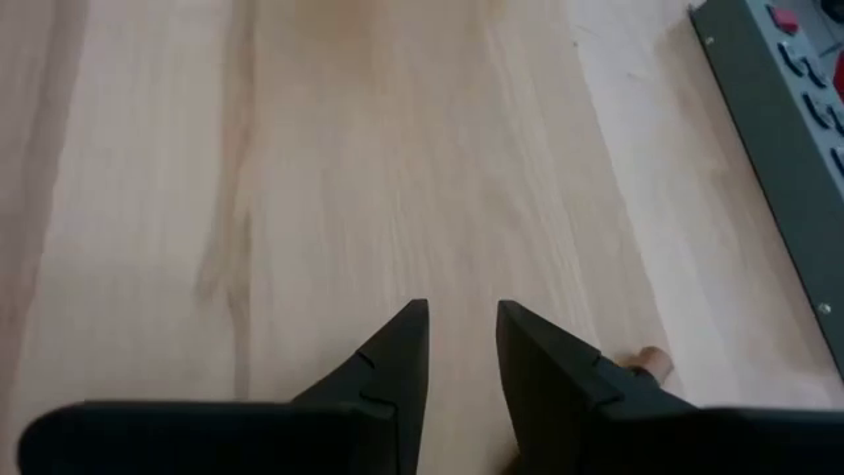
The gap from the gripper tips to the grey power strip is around 13.7 in.
